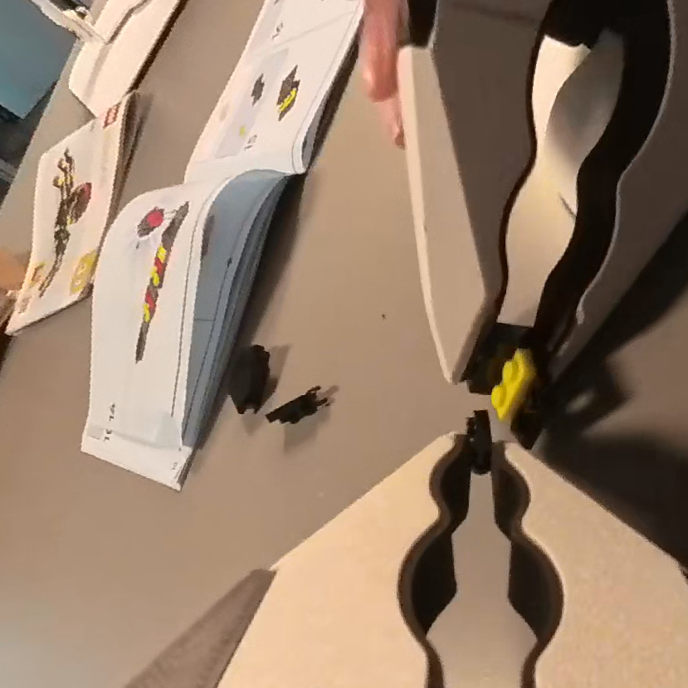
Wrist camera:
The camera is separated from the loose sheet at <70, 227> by 48 centimetres.
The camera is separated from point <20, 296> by 50 centimetres.
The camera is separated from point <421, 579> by 9 centimetres.
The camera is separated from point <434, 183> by 14 centimetres.
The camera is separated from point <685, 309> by 14 centimetres.
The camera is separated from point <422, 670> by 7 centimetres.
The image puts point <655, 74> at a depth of 14 centimetres.
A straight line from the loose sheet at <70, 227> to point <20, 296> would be 6 centimetres long.
